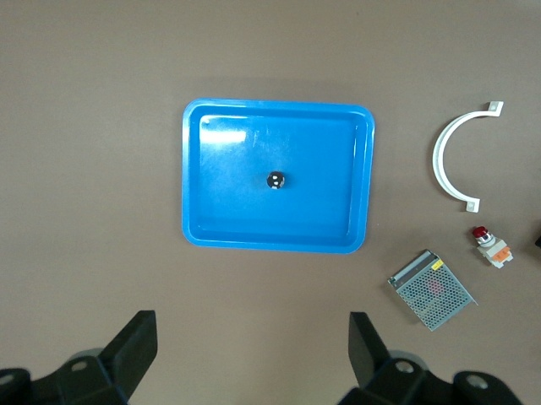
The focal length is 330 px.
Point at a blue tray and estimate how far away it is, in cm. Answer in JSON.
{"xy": [237, 141], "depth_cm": 60.1}
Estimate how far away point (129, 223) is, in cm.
63.0
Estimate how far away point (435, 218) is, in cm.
61.9
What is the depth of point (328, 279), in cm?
64.1
